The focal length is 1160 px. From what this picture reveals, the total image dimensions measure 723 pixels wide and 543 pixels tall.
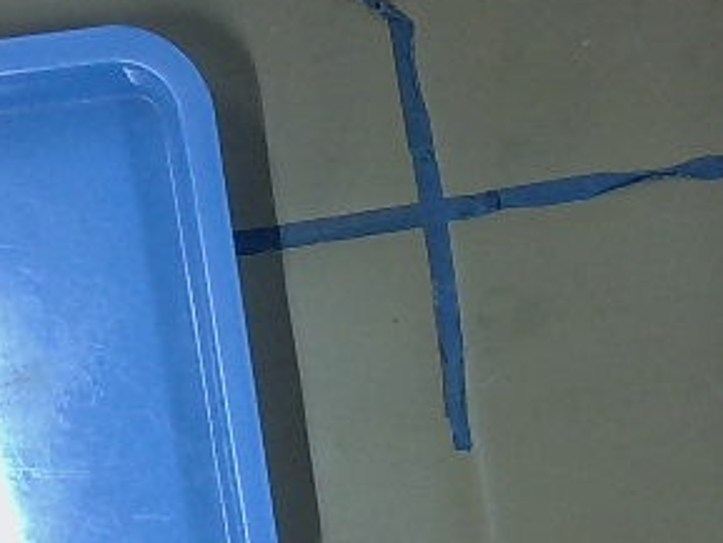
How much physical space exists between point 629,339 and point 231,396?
6.57 inches

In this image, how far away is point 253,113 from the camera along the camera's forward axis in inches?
18.70

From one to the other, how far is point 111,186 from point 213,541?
0.157 m

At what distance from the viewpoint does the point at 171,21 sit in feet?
1.547

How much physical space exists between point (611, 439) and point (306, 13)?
0.714 ft

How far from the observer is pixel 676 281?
477mm

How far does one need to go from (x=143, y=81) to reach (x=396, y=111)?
0.330 feet

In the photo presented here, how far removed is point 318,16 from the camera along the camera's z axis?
469 mm

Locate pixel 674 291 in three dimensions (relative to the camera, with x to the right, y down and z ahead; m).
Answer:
(0.130, 0.008, 0.478)

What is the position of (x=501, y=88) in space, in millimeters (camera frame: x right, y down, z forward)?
(57, -74, 470)

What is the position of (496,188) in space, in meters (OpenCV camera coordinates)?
(0.056, -0.034, 0.475)

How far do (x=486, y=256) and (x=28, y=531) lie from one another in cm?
23.0

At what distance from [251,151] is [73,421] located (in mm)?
138

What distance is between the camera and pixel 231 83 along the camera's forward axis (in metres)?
0.474

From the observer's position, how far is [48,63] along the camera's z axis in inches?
17.50

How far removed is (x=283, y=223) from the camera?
48.1 centimetres

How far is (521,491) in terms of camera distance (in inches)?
19.37

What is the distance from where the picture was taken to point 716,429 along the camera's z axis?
485mm
